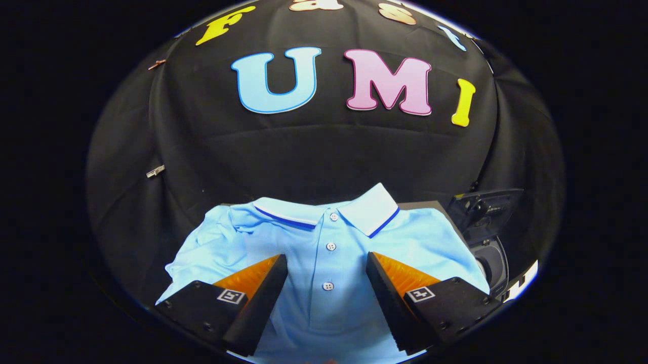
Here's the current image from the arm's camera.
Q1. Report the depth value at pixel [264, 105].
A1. roughly 0.486 m

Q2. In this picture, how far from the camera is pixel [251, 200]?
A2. roughly 0.722 m

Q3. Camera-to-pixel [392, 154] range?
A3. roughly 0.655 m

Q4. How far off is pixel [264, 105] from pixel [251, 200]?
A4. roughly 0.499 m

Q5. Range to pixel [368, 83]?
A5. roughly 0.473 m

